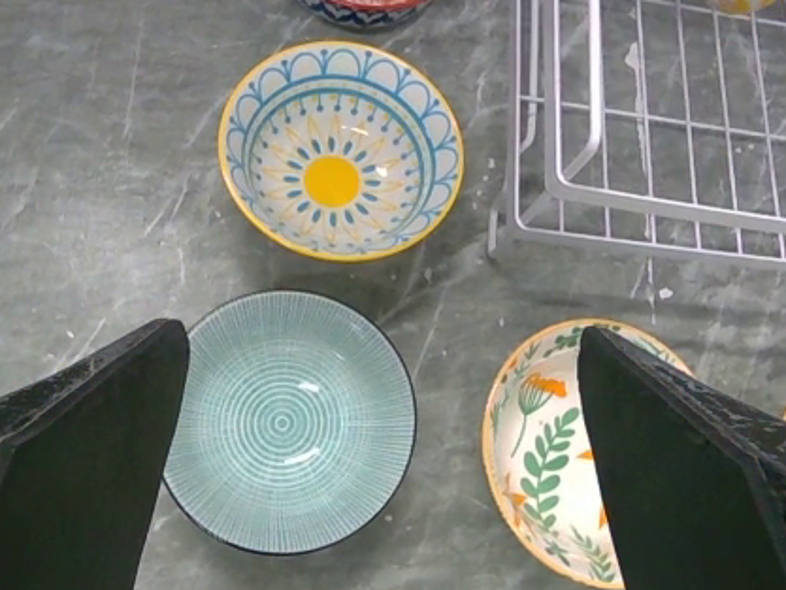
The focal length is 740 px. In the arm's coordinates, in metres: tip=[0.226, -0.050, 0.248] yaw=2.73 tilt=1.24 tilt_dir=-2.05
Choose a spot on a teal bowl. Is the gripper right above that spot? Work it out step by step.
Teal bowl: at (298, 419)
Where the gripper would land: (300, 447)
Error right in the image ~ -0.002 m
Error up in the image ~ 0.014 m
Image right, in the arm's axes = (cos(yaw), sin(yaw)) = (cos(2.73), sin(2.73)) = (-0.916, 0.400)
Image up, in the arm's axes = (-sin(yaw), cos(yaw)) = (-0.400, -0.916)
Move = error right * image right + error up * image up = -0.002 * (-0.916, 0.400) + 0.014 * (-0.400, -0.916) = (-0.004, -0.014) m
Target = tip + move = (0.226, -0.050) + (-0.004, -0.014) = (0.222, -0.064) m
Distance to move = sqrt((-0.004)**2 + (-0.014)**2) = 0.015 m
Lined up (within 0.02 m)? 0.015 < 0.02, so yes
